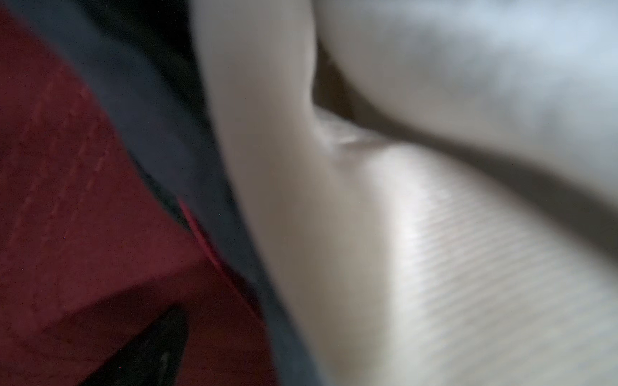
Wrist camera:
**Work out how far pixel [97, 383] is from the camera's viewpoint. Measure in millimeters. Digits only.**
61

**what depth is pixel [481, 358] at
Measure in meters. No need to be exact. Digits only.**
0.06

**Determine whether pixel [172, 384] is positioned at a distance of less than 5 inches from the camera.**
Yep.

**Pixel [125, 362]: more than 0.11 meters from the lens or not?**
Nope.

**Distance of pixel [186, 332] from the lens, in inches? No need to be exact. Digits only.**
4

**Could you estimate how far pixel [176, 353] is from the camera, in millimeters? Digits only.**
92

